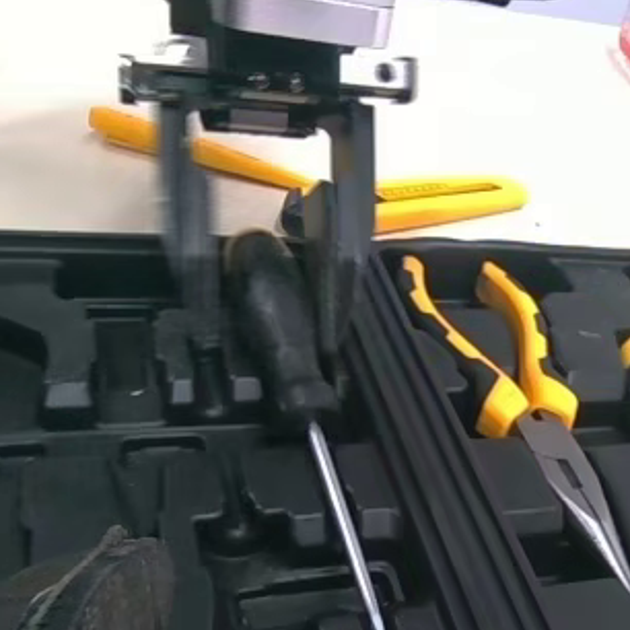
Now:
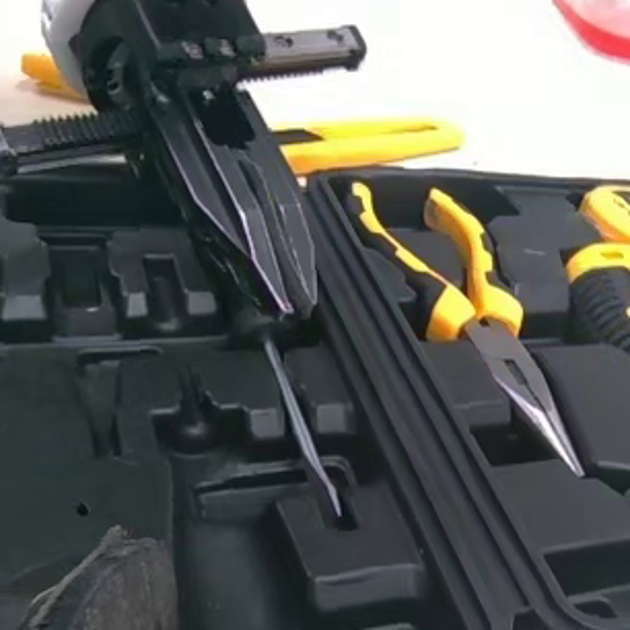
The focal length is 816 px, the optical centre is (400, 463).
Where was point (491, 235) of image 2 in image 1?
[545, 315]
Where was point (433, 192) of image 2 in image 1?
[486, 266]
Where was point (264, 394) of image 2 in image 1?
[310, 497]
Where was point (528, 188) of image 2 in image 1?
[583, 260]
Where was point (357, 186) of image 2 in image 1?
[408, 260]
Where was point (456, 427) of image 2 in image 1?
[503, 534]
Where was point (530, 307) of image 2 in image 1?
[584, 397]
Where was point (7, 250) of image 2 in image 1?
[53, 330]
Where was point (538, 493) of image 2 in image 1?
[590, 616]
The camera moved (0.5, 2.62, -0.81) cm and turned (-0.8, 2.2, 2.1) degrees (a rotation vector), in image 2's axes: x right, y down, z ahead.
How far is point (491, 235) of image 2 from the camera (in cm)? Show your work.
Match in image 1: (545, 315)
Lens distortion: small
With the camera's turn undone = (545, 315) rotated by (0.8, -2.2, -2.1) degrees = (508, 299)
Disparity in y = 299 - 235 = 64 px
Pixels from centre = 299 - 463 = -164 px
Depth = (focal length * move down - pixels from centre * move ahead) / disparity = (816 * 2.62 - (-164) * (-0.81)) / 64 = (2137.92 - 132.84) / 64 = 2005.08 / 64 = 31.3 cm
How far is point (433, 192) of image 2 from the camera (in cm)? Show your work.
Match in image 1: (486, 266)
Lens distortion: small
With the camera's turn undone = (486, 266) rotated by (0.8, -2.2, -2.1) degrees = (447, 252)
Disparity in y = 252 - 192 = 60 px
Pixels from centre = 252 - 463 = -211 px
Depth = (focal length * move down - pixels from centre * move ahead) / disparity = (816 * 2.62 - (-211) * (-0.81)) / 60 = (2137.92 - 170.91) / 60 = 1967.01 / 60 = 32.8 cm
